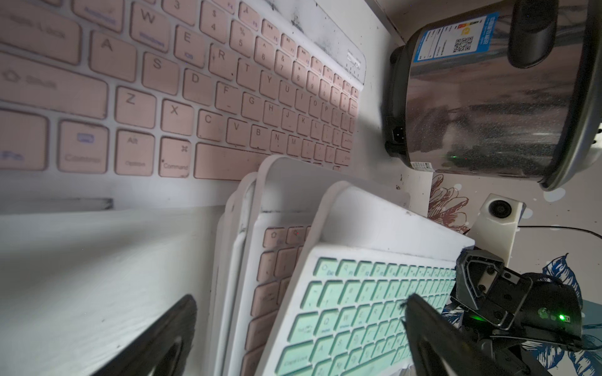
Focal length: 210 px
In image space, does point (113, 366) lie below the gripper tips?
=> Yes
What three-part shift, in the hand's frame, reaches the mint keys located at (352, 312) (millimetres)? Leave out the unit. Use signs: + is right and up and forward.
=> [30, -28, 15]
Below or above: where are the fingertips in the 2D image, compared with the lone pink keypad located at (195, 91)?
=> Below
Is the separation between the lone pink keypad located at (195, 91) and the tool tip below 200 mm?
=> Yes
